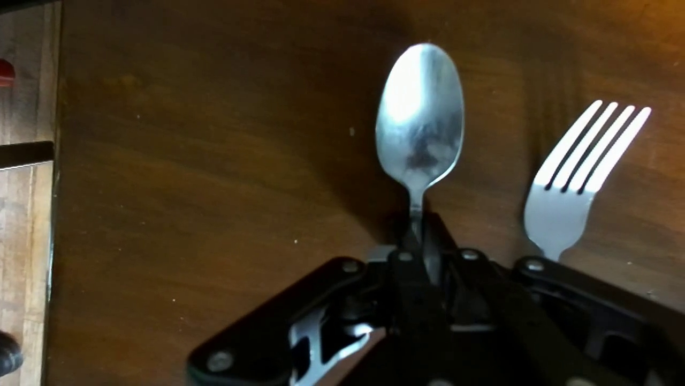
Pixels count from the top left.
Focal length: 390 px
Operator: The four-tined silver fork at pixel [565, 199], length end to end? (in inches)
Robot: 2.6 in.
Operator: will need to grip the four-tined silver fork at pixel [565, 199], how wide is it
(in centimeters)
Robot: 2.7 cm.
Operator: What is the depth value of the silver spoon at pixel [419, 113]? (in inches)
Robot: 6.1 in.
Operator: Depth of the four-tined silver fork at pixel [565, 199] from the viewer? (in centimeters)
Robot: 16.7 cm.
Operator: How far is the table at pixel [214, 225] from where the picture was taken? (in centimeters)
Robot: 17.3 cm.
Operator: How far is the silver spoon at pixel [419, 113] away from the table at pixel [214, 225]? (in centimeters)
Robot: 10.0 cm.
